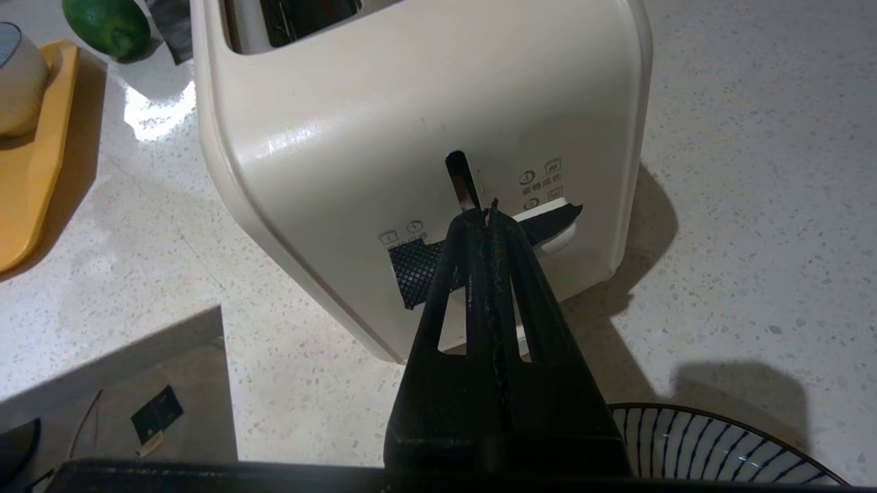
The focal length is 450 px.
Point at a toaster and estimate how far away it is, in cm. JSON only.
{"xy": [364, 93], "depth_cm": 11.1}
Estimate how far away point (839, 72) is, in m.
0.269
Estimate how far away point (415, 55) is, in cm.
11.2
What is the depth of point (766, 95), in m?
0.274
